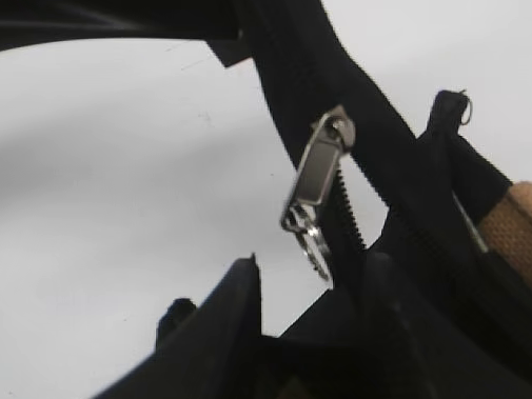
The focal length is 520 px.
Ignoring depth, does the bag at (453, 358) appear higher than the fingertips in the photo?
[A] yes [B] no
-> [B] no
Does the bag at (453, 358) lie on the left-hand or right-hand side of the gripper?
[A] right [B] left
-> [A] right
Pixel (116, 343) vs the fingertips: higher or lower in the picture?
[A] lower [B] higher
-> [A] lower
